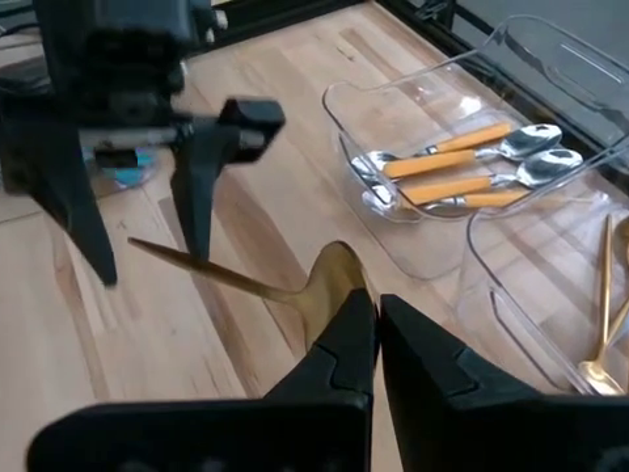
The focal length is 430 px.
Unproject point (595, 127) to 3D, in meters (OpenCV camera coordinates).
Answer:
(0.290, -0.111, 0.412)

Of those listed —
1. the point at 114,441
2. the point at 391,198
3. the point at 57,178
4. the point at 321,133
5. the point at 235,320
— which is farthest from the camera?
the point at 321,133

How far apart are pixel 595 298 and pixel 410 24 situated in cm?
44.3

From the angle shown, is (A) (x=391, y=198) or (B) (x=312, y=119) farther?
(B) (x=312, y=119)

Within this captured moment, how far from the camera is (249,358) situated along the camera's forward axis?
33.6 centimetres

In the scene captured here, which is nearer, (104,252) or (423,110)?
(104,252)

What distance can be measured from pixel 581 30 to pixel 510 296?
2326 millimetres

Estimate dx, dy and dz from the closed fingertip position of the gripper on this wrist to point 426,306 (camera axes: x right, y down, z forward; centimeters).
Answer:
(7.6, 4.1, 24.3)

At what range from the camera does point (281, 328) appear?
349mm

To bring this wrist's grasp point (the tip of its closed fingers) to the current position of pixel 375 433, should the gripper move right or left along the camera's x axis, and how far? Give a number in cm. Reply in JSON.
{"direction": "right", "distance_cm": 2.5}

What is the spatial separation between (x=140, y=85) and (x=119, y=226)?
0.22 metres

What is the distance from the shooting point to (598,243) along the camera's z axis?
372mm

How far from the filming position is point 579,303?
1.121 ft

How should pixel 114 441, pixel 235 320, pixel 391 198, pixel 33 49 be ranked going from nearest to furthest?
pixel 114 441
pixel 235 320
pixel 391 198
pixel 33 49

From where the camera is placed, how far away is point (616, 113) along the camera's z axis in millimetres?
379

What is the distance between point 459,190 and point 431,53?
9.74 inches

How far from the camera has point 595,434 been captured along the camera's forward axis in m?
0.03

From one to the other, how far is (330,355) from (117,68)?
0.21 m

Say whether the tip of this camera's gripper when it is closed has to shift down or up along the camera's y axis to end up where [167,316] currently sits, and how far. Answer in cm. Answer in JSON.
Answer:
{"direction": "down", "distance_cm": 4.9}

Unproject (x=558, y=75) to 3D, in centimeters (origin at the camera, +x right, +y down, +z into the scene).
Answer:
(25.0, -16.4, 41.1)

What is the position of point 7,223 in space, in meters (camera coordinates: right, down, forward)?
(-0.295, -0.012, 0.427)

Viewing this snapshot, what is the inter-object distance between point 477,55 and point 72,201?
0.49 meters

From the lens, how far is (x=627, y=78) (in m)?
0.35

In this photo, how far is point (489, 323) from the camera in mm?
339

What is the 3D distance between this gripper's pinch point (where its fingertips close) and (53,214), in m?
0.18

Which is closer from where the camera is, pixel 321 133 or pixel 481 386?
pixel 481 386

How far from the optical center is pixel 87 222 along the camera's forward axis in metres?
0.20
